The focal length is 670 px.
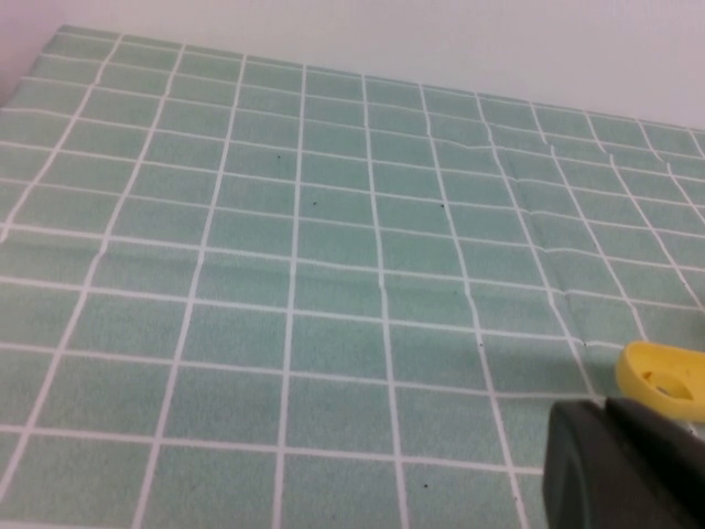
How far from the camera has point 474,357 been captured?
1.088ft

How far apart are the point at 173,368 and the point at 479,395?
14.0 centimetres

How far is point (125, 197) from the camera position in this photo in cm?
37.4

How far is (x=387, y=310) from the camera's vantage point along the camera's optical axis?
34.6cm

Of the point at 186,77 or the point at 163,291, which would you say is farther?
the point at 186,77

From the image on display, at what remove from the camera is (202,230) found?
0.365 metres

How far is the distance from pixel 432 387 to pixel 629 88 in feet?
1.323

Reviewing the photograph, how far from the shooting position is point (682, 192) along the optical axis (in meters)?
0.519

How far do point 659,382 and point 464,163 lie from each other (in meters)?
0.227

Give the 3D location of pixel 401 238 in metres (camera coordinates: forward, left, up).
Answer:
(0.398, -0.032, 0.024)

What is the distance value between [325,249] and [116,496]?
7.02 inches

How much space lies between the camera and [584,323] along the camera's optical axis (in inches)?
14.57

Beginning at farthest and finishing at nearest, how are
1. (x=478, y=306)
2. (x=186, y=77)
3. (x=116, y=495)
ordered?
(x=186, y=77) → (x=478, y=306) → (x=116, y=495)

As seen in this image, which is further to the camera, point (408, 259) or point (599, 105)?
point (599, 105)

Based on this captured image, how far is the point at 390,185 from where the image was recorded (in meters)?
0.441

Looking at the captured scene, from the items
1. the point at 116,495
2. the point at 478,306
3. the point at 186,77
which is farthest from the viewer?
the point at 186,77

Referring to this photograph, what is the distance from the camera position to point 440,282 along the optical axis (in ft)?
1.223

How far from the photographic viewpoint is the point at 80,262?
327 mm

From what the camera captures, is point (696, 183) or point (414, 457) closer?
point (414, 457)

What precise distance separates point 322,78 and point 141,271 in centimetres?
27.7

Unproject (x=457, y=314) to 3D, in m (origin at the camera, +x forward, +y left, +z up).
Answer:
(0.354, -0.058, -0.019)

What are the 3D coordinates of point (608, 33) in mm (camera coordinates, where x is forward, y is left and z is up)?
(552, -212, 201)

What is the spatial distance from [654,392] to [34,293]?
0.281m
